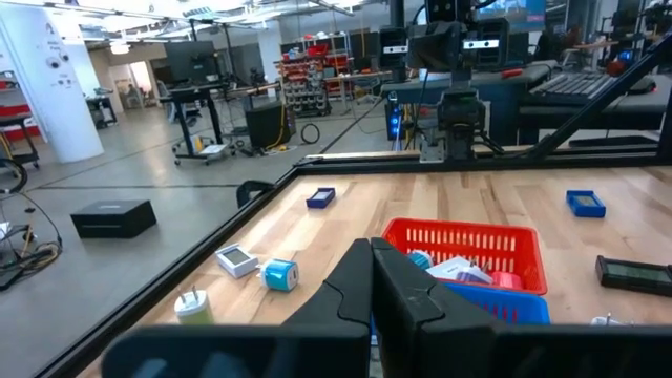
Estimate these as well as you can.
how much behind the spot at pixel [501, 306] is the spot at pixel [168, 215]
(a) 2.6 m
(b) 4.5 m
(a) 2.6 m
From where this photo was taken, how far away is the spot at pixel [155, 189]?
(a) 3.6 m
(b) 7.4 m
(a) 3.6 m
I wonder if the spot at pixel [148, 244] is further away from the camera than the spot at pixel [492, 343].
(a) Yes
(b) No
(a) Yes
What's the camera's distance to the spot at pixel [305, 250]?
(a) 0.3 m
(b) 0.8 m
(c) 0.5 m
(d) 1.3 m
(c) 0.5 m
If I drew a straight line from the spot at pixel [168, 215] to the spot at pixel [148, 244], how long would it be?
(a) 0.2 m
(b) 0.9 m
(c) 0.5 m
(c) 0.5 m
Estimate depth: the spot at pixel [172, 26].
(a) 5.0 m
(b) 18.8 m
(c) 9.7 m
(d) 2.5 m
(a) 5.0 m
